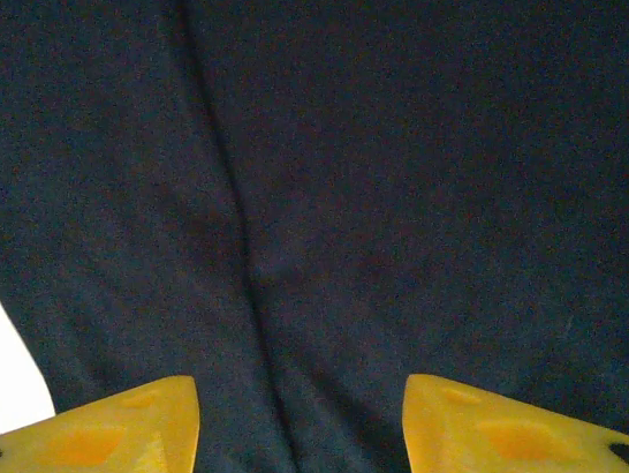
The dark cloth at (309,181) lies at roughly 128 mm from the camera.
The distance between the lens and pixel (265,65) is 118 mm.
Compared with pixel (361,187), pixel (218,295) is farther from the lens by 34 mm.
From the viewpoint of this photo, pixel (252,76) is 121 mm away.
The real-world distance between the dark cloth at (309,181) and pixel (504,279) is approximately 60 mm.
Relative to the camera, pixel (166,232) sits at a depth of 153 mm.
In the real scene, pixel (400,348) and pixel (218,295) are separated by 64 mm, point to point.
